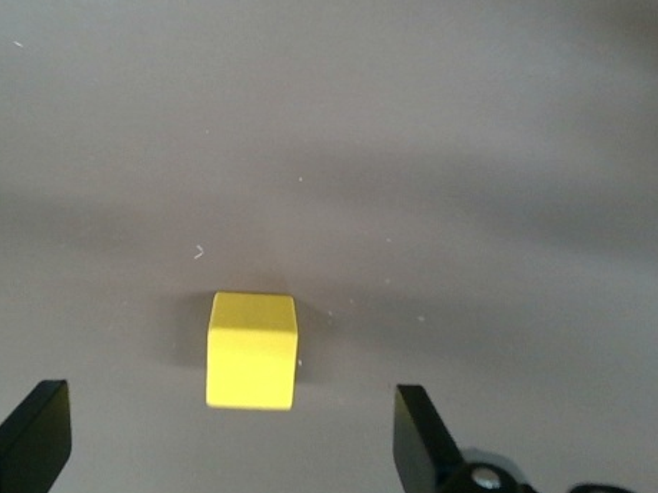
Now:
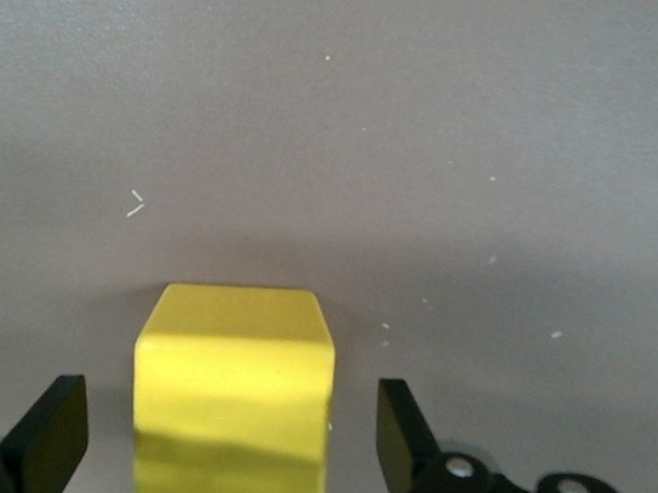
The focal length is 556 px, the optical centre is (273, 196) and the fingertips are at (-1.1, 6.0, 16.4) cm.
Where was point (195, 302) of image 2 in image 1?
[232, 305]
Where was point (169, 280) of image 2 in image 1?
[217, 290]
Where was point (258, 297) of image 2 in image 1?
[263, 301]
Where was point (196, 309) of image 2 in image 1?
[233, 310]
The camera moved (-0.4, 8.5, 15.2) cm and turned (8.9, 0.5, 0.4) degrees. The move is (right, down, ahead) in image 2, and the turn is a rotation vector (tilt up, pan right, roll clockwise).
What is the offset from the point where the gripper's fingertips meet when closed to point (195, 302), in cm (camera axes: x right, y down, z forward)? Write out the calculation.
In image 1: (232, 305)
Lens distortion: small
Without the rotation = (232, 305) rotated by (-8.9, -0.5, -0.4) degrees = (226, 399)
Shift in y = 399 - 302 = 97 px
Pixels from centre = 399 - 196 = 203 px
Depth = (focal length × move down - pixels from centre × move ahead) / shift = (556 × 8.5 - 203 × 15.2) / 97 = (4726 - 3085.6) / 97 = 1640.4 / 97 = 16.9 cm
Right of the camera = (x - centre x) × depth / focal length = (195 - 273) × 16.9 / 556 = -2.4 cm
Down from the camera = (y - centre y) × depth / focal length = (302 - 196) × 16.9 / 556 = 3.2 cm
From the fingertips = (right, down, depth) - fingertips = (-2.4, 3.2, 16.9) - (-1.1, 6.0, 16.4) = (-1.3, -2.8, 0.5) cm
Between the fingers? no
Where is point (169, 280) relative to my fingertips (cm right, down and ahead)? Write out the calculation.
In image 1: (217, 290)
Lens distortion: small
Without the rotation = (217, 290) rotated by (-8.9, -0.5, -0.4) degrees = (211, 383)
Shift in y = 383 - 280 = 103 px
Pixels from centre = 383 - 196 = 187 px
Depth = (focal length × move down - pixels from centre × move ahead) / shift = (556 × 8.5 - 187 × 15.2) / 103 = (4726 - 2842.4) / 103 = 1883.6 / 103 = 18.3 cm
Right of the camera = (x - centre x) × depth / focal length = (169 - 273) × 18.3 / 556 = -3.4 cm
Down from the camera = (y - centre y) × depth / focal length = (280 - 196) × 18.3 / 556 = 2.8 cm
From the fingertips = (right, down, depth) - fingertips = (-3.4, 2.8, 18.3) - (-1.1, 6.0, 16.4) = (-2.3, -3.2, 1.9) cm
Between the fingers? no
